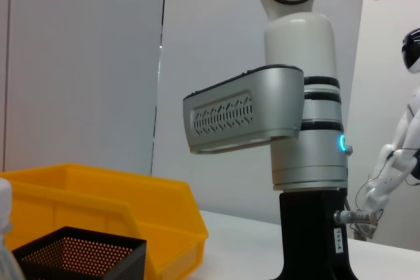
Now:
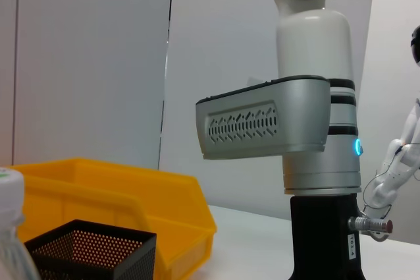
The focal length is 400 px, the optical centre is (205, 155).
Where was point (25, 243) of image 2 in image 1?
[13, 251]
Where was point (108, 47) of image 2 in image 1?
[100, 53]
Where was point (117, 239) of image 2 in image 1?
[107, 246]
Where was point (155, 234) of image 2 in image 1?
[145, 241]
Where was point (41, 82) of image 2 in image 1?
[33, 88]
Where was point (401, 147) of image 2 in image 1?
[392, 152]
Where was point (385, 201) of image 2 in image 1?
[377, 205]
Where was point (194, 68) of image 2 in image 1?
[187, 74]
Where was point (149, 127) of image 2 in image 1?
[141, 133]
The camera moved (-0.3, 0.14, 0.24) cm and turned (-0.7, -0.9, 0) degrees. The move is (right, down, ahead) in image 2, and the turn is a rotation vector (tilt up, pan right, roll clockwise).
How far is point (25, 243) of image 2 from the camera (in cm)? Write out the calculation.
Same point in image 1: (13, 251)
Lens distortion: small
Corrected for the turn = (13, 251) rotated by (0.7, 0.9, 0) degrees = (21, 245)
Parallax in x = 21 − 25 = -4 px, too small to triangulate
Estimated depth ≈ 27.3 cm
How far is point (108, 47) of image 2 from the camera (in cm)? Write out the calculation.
Same point in image 1: (100, 53)
Lens distortion: small
Corrected for the turn = (100, 53) rotated by (0.7, 0.9, 0) degrees = (106, 48)
Parallax in x = 106 − 108 = -2 px, too small to triangulate
Estimated depth ≈ 67.8 cm
